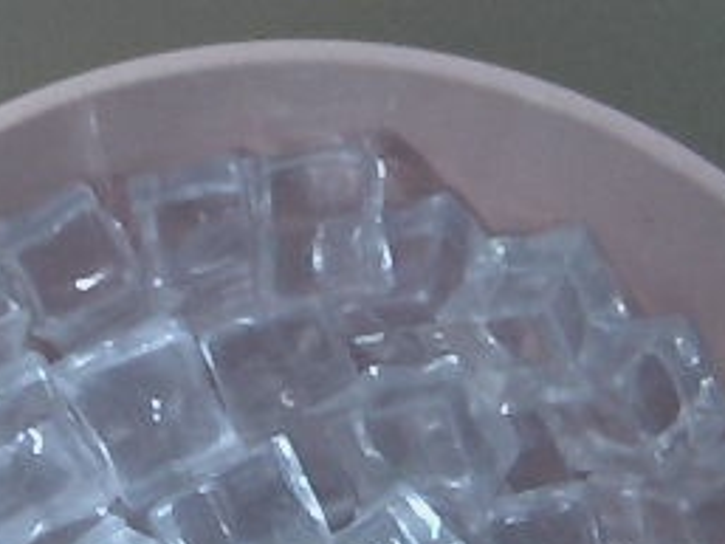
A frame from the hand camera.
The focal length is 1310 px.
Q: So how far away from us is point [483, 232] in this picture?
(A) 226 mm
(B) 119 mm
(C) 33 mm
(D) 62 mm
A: A
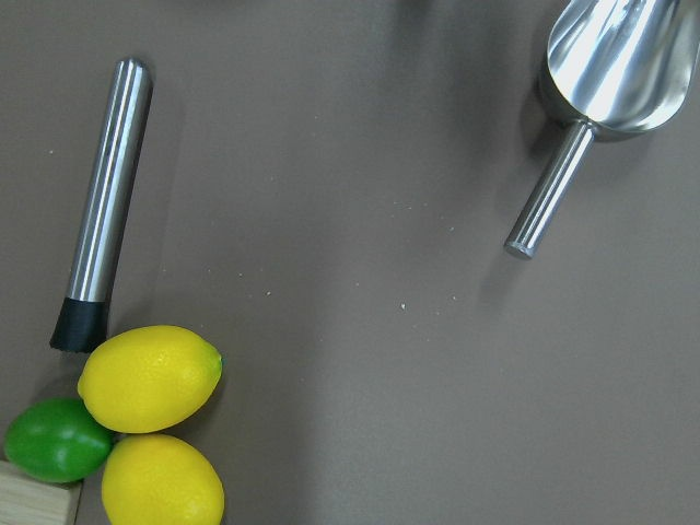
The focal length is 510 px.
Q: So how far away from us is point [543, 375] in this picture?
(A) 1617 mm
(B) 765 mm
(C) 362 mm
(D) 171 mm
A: C
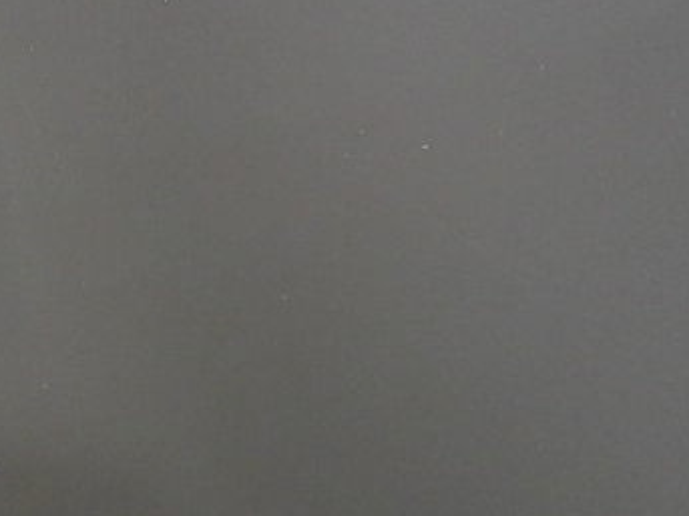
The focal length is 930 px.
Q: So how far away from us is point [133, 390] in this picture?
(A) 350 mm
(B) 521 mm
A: A
